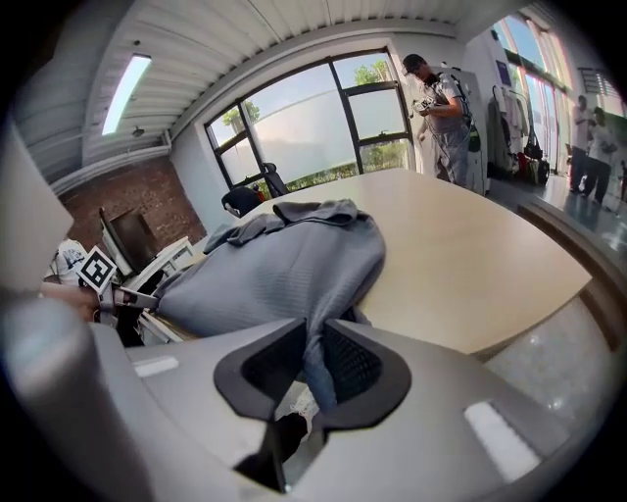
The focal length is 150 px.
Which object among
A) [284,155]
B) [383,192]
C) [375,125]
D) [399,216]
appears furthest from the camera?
[284,155]

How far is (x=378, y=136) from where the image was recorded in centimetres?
188.2

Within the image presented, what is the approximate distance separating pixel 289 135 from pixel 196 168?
202.6 cm

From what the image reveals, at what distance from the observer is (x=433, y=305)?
0.121 meters

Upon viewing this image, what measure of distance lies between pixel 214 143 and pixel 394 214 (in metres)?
3.603

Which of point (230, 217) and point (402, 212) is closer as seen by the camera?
point (402, 212)

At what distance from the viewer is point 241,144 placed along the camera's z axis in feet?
7.361

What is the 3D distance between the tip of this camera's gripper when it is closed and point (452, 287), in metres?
0.156

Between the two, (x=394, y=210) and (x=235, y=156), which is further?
(x=235, y=156)

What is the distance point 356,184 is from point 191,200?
3.820 metres

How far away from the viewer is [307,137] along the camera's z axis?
6.857 feet

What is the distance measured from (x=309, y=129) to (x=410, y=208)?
8.294ft

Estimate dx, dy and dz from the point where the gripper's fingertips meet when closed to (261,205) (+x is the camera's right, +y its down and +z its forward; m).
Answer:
(-0.407, -0.368, 0.906)

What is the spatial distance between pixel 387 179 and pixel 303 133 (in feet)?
7.297

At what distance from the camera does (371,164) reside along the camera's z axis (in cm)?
215.3

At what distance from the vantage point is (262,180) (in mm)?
2608

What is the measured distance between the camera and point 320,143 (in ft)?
6.939

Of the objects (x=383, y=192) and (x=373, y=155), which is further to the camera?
(x=373, y=155)

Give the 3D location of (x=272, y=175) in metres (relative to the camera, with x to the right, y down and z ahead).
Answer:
(-0.616, -1.008, 1.851)

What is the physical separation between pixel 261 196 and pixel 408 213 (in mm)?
2664

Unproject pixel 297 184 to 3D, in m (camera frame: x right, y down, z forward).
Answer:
(-0.380, -1.180, 2.586)

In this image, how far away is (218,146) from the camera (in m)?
2.288

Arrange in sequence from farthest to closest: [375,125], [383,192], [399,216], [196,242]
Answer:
1. [196,242]
2. [375,125]
3. [383,192]
4. [399,216]

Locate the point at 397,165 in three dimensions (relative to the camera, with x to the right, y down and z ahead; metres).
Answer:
(1.325, -1.393, 2.100)

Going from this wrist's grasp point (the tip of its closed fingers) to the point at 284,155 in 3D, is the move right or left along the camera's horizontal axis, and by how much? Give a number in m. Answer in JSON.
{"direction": "left", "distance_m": 0.577}

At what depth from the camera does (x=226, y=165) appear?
249.0 centimetres
